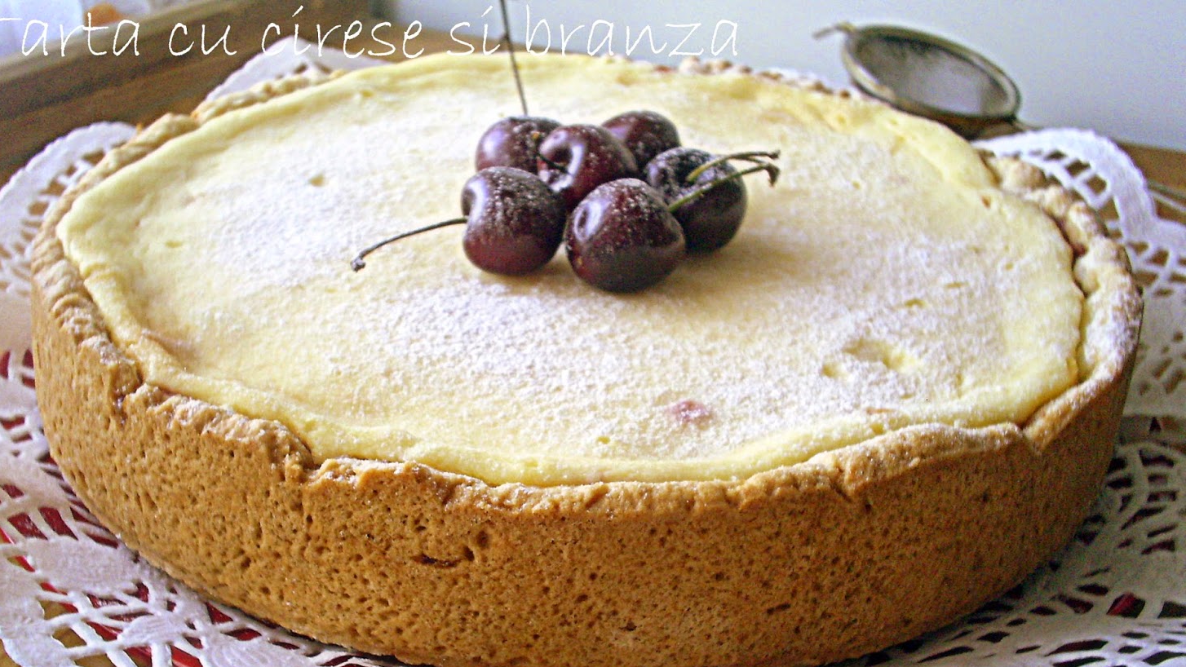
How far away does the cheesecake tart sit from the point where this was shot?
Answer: 375 mm
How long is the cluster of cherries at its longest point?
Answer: 98 mm
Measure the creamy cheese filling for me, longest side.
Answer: 232 mm
